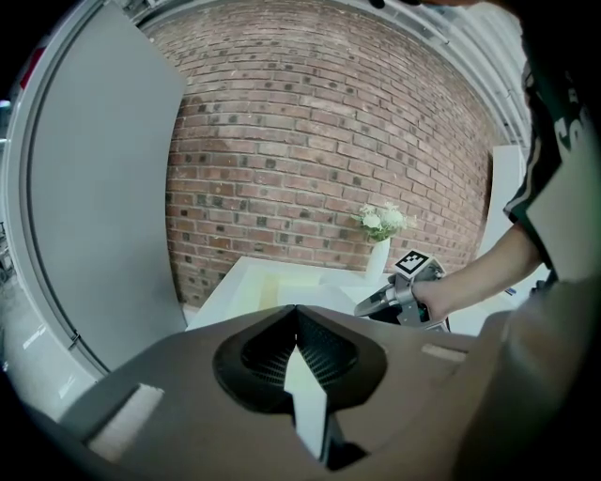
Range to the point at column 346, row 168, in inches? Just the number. 21.3
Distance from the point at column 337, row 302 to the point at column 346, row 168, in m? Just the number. 0.516
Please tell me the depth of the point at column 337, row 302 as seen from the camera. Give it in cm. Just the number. 41.8
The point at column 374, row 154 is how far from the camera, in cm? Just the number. 52.5
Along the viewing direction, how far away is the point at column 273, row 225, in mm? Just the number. 589
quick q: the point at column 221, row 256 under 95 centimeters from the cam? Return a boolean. True
